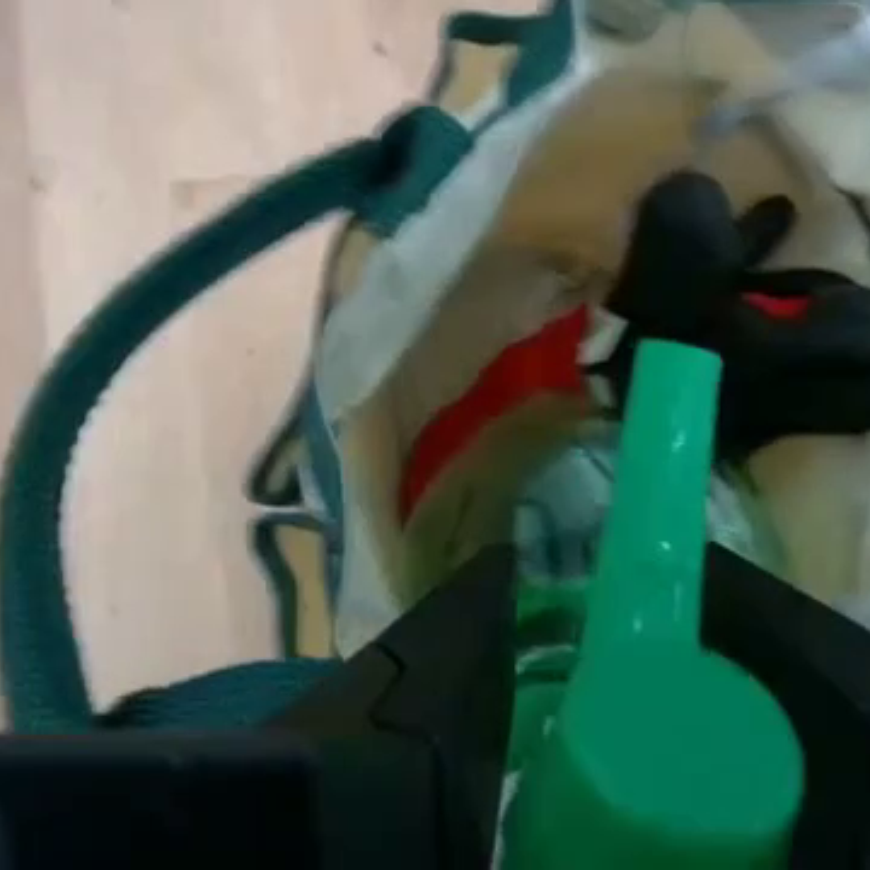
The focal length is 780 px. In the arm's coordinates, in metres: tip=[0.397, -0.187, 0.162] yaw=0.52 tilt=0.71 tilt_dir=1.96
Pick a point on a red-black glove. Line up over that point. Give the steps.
Red-black glove: at (772, 315)
Where the gripper would land: (596, 570)
Offset right in the picture ≈ 0.053 m
Offset up in the picture ≈ 0.069 m
Picture right, in the arm's axes = (cos(yaw), sin(yaw)) = (cos(0.52), sin(0.52)) = (0.868, 0.497)
Picture up, in the arm's axes = (-sin(yaw), cos(yaw)) = (-0.497, 0.868)
Move = offset right × picture right + offset up × picture up = 0.053 × (0.868, 0.497) + 0.069 × (-0.497, 0.868) = (0.012, 0.086) m
Goal = tip + move = (0.397, -0.187) + (0.012, 0.086) = (0.409, -0.101) m
Distance to move = √(0.012² + 0.086²) = 0.087 m
Lined up before moving (within 0.02 m)? 0.087 ≥ 0.02, so no
